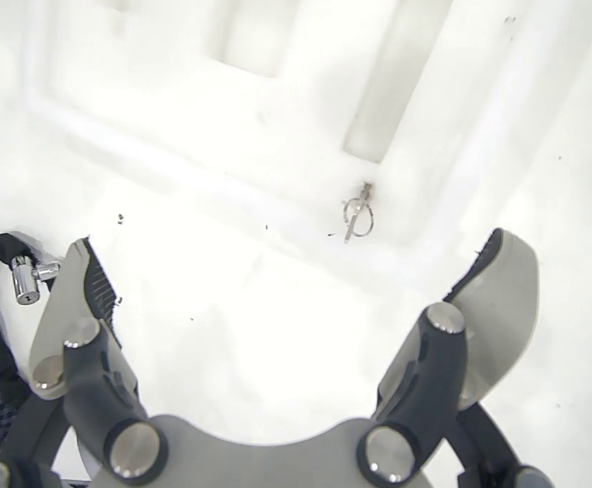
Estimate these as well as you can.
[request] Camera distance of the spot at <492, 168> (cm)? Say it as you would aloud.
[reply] Nineteen centimetres
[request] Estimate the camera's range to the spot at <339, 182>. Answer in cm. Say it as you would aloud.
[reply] Nineteen centimetres
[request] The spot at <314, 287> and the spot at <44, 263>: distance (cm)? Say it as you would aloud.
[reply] Twenty-seven centimetres
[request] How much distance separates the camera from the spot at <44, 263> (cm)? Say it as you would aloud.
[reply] Thirty-two centimetres
